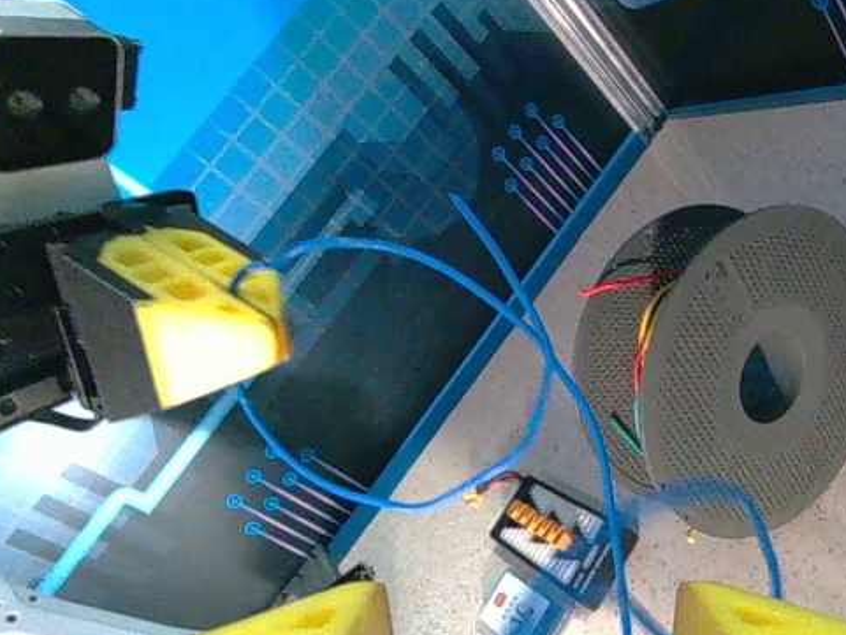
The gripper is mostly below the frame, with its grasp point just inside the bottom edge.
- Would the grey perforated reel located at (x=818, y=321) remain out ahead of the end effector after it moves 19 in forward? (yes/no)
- No
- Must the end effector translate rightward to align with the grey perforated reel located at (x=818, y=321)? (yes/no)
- Yes
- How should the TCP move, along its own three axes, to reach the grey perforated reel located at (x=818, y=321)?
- 6.9 in to the right; 3.5 in down; 12.3 in forward
